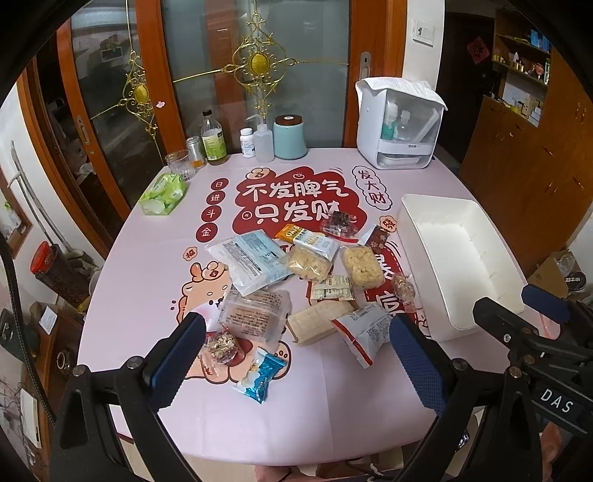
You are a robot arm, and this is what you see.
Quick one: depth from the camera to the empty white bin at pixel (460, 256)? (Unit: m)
0.454
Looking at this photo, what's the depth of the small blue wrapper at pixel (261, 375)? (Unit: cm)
30.1
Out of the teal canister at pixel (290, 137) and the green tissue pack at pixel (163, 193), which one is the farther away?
teal canister
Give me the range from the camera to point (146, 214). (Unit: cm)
57.4
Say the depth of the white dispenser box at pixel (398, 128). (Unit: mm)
587
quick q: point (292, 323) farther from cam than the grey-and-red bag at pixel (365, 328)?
yes
